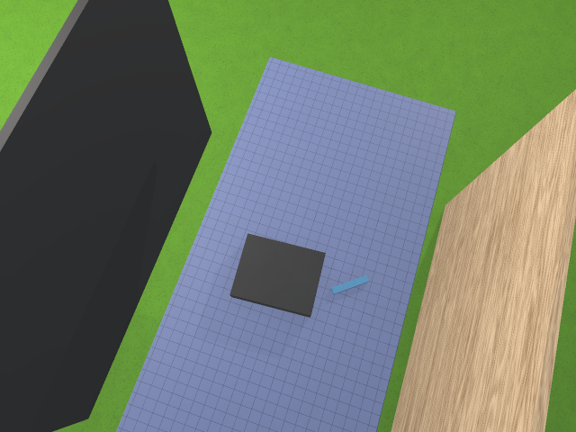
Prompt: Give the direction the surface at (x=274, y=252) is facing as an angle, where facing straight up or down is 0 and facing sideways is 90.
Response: 0°.

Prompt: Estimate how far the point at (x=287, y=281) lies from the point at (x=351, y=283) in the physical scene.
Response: 15.4 cm.

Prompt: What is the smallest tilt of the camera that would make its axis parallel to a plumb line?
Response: 17°.

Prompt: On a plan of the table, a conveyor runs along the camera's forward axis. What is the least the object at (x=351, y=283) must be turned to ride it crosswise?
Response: 20°.

